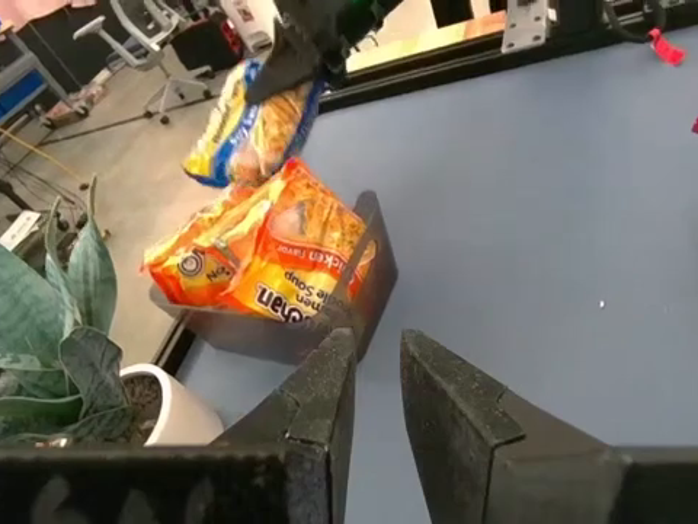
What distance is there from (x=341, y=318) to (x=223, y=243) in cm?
10.4

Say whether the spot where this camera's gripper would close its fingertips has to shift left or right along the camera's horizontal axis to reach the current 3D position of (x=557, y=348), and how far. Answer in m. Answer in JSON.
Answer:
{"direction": "right", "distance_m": 0.136}

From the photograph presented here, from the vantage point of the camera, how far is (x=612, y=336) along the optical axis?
12.41 inches

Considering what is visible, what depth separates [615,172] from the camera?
1.351 feet

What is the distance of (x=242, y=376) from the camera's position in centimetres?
41.8

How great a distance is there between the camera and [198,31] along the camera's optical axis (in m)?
3.727

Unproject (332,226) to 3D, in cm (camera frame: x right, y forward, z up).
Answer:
(-1.3, 36.2, 2.7)

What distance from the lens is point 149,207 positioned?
271.7 centimetres

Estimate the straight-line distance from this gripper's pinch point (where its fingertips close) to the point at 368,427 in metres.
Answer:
0.249

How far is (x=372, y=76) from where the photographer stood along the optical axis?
711 mm

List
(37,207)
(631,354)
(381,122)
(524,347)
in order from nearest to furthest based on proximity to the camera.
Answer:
(631,354), (524,347), (381,122), (37,207)

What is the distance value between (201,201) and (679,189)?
2.390m

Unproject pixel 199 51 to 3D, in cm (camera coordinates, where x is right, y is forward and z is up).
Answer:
(-123.6, 386.4, 174.0)

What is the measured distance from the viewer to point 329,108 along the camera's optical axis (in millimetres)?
708

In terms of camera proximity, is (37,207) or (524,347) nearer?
(524,347)

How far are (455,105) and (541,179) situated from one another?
0.190 m

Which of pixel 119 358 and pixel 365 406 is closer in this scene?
pixel 119 358

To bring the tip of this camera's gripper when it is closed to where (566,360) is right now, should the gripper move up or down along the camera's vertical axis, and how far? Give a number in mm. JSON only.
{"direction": "down", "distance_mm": 45}

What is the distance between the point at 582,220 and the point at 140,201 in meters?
2.854

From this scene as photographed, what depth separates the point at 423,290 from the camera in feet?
1.329

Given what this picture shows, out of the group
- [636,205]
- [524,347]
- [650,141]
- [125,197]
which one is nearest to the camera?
[524,347]

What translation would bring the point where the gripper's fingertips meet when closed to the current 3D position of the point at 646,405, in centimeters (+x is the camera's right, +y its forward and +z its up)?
(16.8, 17.0, -6.4)

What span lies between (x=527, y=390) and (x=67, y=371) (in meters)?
0.281

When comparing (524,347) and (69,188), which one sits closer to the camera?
(524,347)

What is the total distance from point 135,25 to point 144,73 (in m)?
1.575

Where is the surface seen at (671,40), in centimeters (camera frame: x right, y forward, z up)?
(34.1, 50.7, 23.5)

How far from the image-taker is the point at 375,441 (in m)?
0.328
